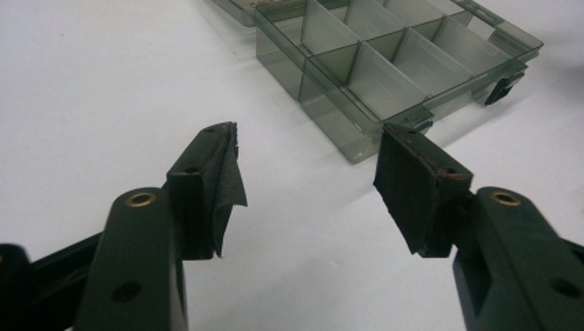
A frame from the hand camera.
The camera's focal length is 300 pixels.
nearer the camera, pixel 113,221 or pixel 131,101: Pixel 113,221
pixel 334,173 camera depth: 18.9 centimeters
nearer the camera, pixel 61,94 or pixel 123,188: Pixel 123,188
distance from camera to pixel 327,199: 17.7 centimeters
pixel 48,61 camera distance: 20.9 centimeters
pixel 123,188 → pixel 48,61 length: 12.6 centimeters
